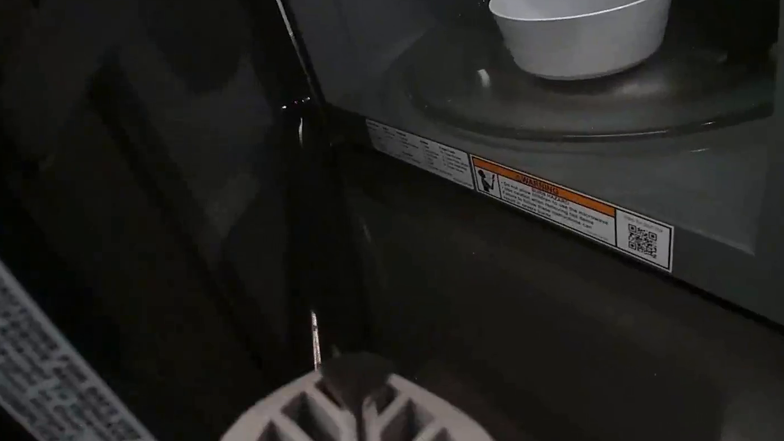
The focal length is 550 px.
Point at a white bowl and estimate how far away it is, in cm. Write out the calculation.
Pixel: (586, 19)
Edge pixels: (501, 33), (670, 7)
Apparent size = √((670 − 501)² + (33 − 7)²) = 171 px
Actual size ≈ 10.0 cm
Depth = focal length × actual size / apparent size = 550 × 10.0 / 171 = 32.2 cm
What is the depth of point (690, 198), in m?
0.241
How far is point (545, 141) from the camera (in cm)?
30.2
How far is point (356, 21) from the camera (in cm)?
46.3
